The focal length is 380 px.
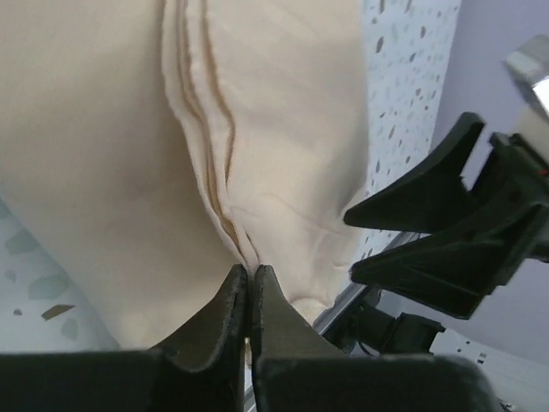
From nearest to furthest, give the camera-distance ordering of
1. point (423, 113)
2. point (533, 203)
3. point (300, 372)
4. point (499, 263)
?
1. point (300, 372)
2. point (533, 203)
3. point (499, 263)
4. point (423, 113)

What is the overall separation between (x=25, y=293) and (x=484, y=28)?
717 mm

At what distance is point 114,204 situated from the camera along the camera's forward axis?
204mm

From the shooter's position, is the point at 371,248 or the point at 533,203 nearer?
the point at 533,203

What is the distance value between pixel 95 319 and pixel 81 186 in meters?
0.103

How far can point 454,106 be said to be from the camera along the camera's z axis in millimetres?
687

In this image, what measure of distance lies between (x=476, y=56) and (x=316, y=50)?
503 millimetres

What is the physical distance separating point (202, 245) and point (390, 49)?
357mm

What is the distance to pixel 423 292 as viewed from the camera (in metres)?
0.256

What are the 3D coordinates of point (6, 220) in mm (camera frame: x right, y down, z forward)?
(-132, 7, 186)

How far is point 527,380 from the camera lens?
1.505ft

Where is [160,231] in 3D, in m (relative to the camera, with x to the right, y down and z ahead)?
(-0.067, 0.015, 0.224)

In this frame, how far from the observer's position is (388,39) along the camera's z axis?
1.461 ft

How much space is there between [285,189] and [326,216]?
0.188 feet

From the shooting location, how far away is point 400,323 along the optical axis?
60.2 cm

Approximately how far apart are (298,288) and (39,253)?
0.166 m

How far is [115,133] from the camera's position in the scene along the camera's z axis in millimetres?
194

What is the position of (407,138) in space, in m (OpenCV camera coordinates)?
(0.212, -0.107, 0.603)

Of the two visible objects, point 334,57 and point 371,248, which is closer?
point 334,57

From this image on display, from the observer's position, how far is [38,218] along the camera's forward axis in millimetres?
187

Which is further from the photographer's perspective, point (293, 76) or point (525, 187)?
point (293, 76)

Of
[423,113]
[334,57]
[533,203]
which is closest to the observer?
[533,203]

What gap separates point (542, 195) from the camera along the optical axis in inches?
7.85
